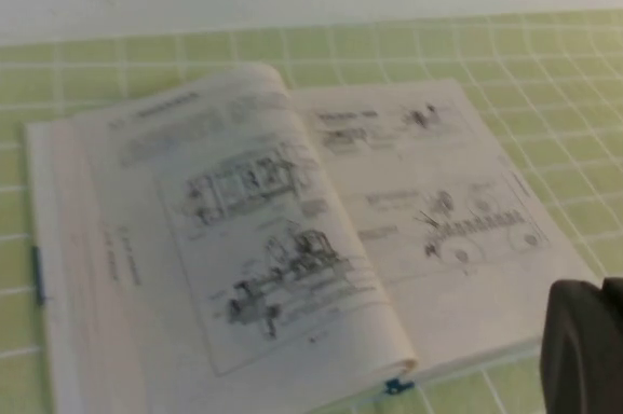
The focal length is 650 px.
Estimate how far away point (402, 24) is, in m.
0.724
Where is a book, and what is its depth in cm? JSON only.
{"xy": [262, 247], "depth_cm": 41.5}
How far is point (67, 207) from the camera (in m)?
0.451
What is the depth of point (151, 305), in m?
0.401
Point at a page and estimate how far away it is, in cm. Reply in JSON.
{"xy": [469, 252], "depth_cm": 49.9}
